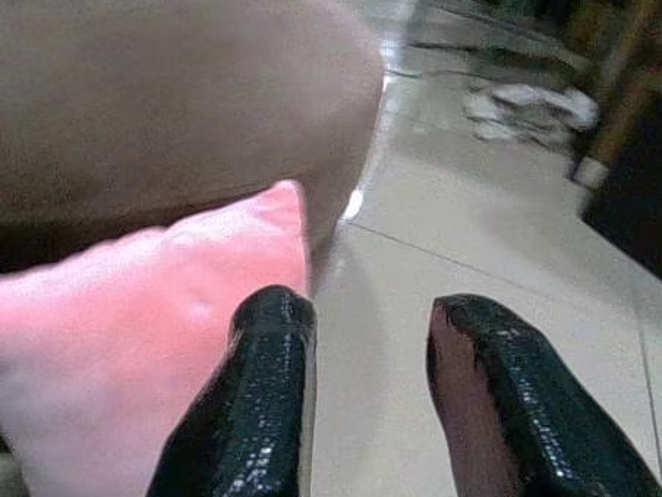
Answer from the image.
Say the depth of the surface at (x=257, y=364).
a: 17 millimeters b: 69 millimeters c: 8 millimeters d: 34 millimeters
b

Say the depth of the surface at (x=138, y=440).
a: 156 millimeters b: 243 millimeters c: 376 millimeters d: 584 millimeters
c

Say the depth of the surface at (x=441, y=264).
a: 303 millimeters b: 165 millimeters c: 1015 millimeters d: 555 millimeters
c

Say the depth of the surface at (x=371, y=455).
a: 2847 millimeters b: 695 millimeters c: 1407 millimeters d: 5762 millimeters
b

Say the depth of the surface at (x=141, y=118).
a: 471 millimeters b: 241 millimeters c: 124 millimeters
a

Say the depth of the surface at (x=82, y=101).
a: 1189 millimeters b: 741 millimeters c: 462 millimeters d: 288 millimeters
c

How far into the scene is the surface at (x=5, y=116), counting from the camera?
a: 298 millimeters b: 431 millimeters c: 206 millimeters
b

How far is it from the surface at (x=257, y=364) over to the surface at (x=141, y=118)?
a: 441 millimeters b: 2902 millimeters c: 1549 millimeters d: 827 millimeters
a

